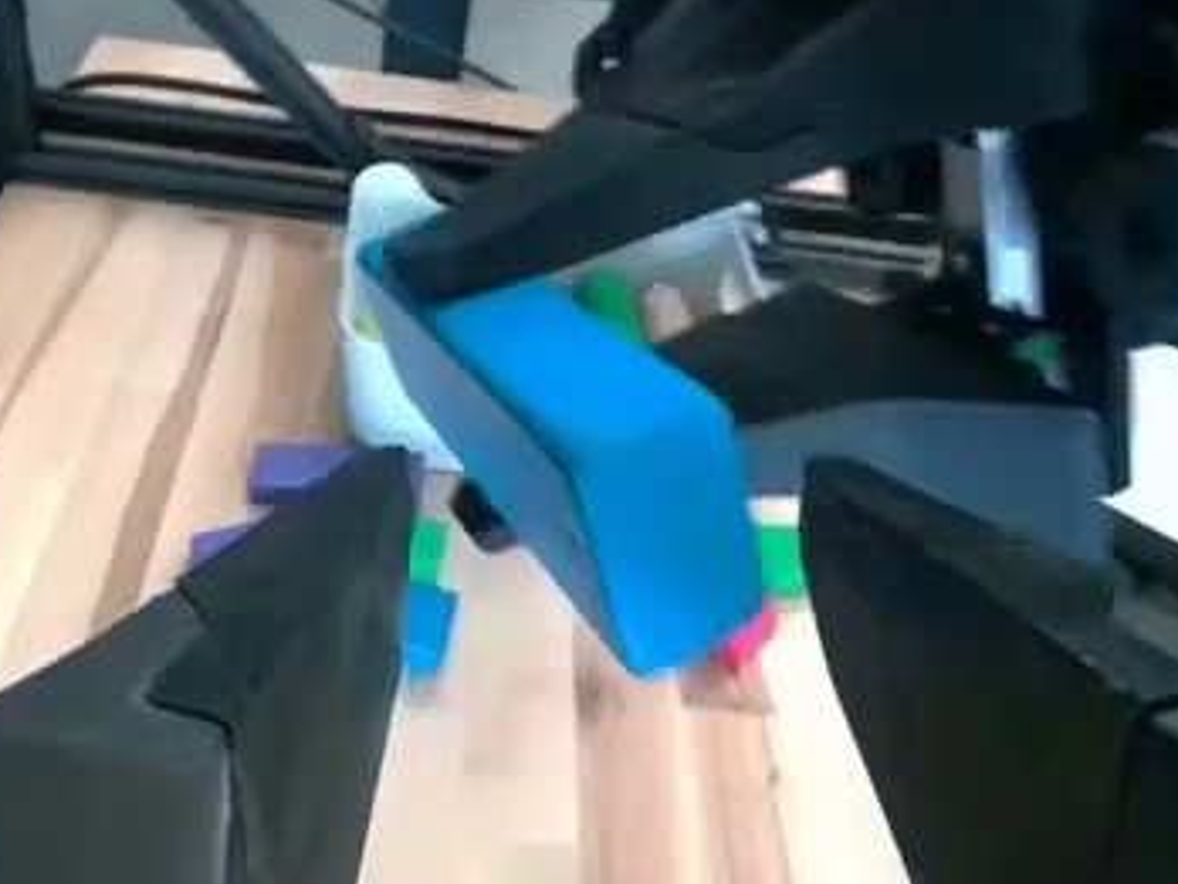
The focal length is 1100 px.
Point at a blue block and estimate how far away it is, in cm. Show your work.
Pixel: (428, 658)
Edge pixels: (429, 587), (429, 675)
Span in pixels = 675 - 587 = 88 px
Physical span ~ 3.3 cm
Depth = focal length * physical span / span in pixels = 1100 * 3.3 / 88 = 41.2 cm
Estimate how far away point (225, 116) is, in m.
0.67
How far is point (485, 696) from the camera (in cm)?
43.1
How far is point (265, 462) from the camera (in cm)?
48.6
